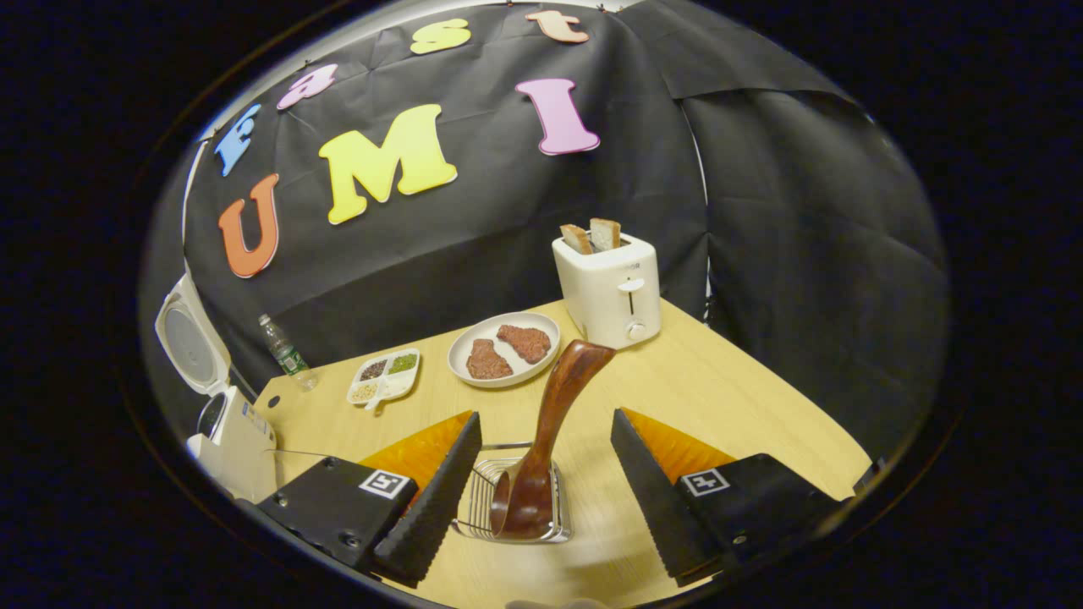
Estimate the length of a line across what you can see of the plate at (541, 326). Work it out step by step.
Actual span ≈ 20.0 cm
Edge pixels: (451, 370), (560, 330)
Span in the image = √((560 - 451)² + (370 - 330)²) = 116 px
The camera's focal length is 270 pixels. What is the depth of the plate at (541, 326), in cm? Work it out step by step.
Depth = focal length × actual span / span in the image = 270 × 20.0 / 116 = 46.6 cm
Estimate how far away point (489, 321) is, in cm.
54.1
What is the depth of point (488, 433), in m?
0.310
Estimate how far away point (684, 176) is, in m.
0.684
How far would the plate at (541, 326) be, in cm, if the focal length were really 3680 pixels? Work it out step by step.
Depth = focal length × actual span / span in the image = 3680 × 20.0 / 116 = 634.5 cm
